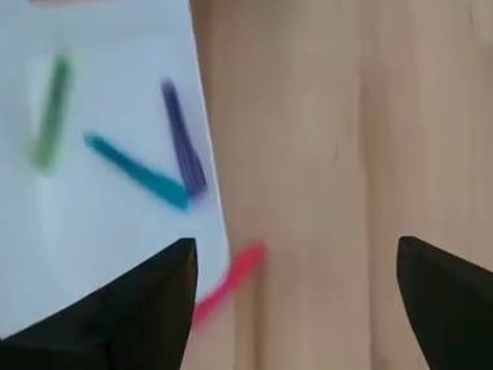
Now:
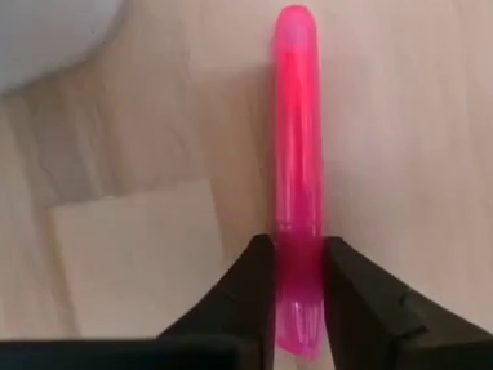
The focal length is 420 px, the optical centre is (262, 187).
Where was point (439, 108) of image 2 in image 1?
[325, 283]
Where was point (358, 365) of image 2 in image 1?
on the gripper
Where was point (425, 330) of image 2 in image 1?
on the gripper
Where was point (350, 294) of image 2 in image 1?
on the gripper
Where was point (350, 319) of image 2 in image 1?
on the gripper
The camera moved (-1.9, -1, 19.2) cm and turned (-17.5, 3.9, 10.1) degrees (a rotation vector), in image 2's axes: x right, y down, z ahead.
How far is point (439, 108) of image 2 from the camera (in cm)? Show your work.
Match in image 1: (325, 283)
Lens distortion: small
Without the rotation = (325, 283) rotated by (17.5, -3.9, -10.1) degrees = (299, 144)
Disparity in x = 299 − 439 = -140 px
Pixels from centre = 299 − 262 = 37 px
Depth = (focal length × move right − pixels from centre × move ahead) ÷ disparity = (420 × (-1.9) − 37 × 19.2) ÷ (-140) = (-798 − 710.4) ÷ (-140) = -1508.4 ÷ (-140) = 10.8 cm
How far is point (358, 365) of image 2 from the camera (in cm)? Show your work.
Match in image 1: it moves with the camera, so can't triangulate
Depth by eye ≈ 7.6 cm
